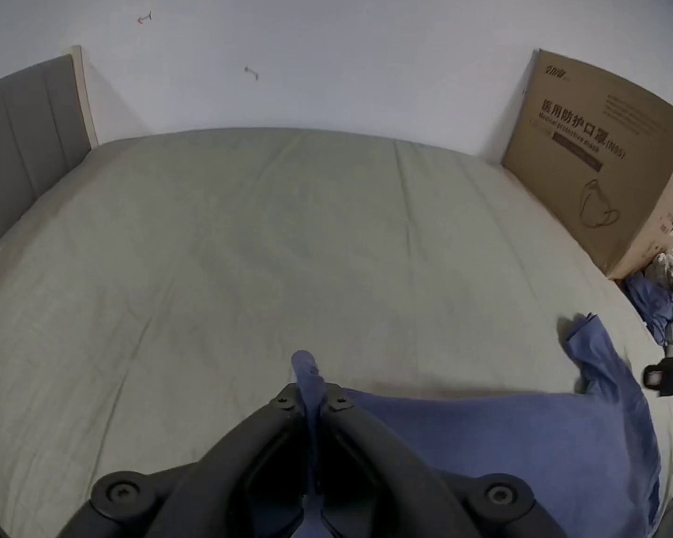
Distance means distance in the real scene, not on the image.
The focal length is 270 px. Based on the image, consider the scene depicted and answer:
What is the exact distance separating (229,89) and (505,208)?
0.814m

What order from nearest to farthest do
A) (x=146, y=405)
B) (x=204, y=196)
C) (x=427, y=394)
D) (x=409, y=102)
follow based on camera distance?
(x=146, y=405), (x=427, y=394), (x=204, y=196), (x=409, y=102)

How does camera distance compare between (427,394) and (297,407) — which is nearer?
(297,407)

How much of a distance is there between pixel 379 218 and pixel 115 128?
92.0 cm

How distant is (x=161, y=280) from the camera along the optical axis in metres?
0.267

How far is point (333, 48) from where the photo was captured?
0.581m

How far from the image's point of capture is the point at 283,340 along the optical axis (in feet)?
0.804

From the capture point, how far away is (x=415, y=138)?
0.811 metres

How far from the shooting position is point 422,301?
0.306 meters

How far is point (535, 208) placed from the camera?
2.004 feet

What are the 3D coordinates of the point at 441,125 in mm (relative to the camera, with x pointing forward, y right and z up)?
(779, 364, 482)

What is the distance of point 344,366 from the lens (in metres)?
0.236

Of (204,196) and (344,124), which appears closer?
(204,196)

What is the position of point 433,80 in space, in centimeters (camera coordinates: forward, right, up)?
(66.4, 31.4, 58.5)

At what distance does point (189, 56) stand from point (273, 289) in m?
0.763

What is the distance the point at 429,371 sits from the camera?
243mm

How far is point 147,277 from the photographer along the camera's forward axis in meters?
0.266

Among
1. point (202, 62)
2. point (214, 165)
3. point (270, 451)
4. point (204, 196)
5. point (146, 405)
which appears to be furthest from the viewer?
point (202, 62)

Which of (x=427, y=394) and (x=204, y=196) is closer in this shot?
(x=427, y=394)

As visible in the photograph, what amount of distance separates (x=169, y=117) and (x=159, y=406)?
84.5 cm

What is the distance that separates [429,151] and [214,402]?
0.825m

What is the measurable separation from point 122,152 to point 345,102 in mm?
672

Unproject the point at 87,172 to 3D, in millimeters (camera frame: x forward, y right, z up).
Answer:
(447, -631, 253)
